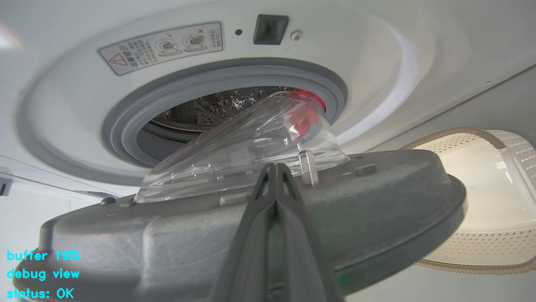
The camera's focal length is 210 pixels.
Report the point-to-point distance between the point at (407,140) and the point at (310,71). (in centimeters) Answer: 32.1cm.
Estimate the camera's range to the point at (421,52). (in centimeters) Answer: 15.6cm.
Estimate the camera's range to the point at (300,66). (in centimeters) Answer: 17.3cm.
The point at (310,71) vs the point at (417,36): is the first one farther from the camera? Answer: Yep.
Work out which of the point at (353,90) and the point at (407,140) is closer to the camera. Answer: The point at (353,90).
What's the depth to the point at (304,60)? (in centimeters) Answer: 16.5cm.
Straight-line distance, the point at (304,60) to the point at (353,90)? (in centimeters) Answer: 8.1cm.
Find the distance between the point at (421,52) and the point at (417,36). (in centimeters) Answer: 2.5cm.
